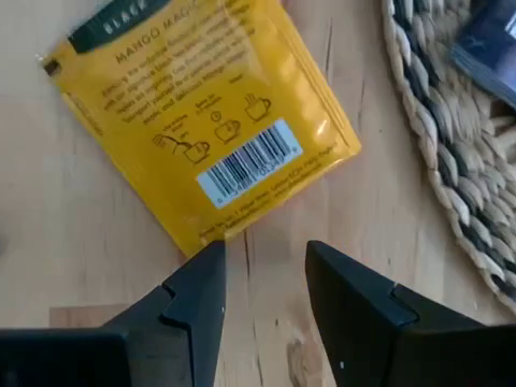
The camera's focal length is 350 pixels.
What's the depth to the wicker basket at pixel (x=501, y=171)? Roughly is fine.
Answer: It's about 11 centimetres away.
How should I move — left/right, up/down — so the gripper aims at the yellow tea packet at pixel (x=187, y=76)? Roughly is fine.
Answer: The offset is 2 centimetres to the left and 5 centimetres up.
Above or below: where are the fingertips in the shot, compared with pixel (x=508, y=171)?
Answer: In the shot, the fingertips are below pixel (x=508, y=171).
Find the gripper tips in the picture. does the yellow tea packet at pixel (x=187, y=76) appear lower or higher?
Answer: In the picture, the yellow tea packet at pixel (x=187, y=76) appears higher than the gripper tips.
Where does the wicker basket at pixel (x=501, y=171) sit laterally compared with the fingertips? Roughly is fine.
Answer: 8 centimetres to the right, more or less.
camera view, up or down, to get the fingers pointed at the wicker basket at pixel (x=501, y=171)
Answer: Up in the wrist-cam view.
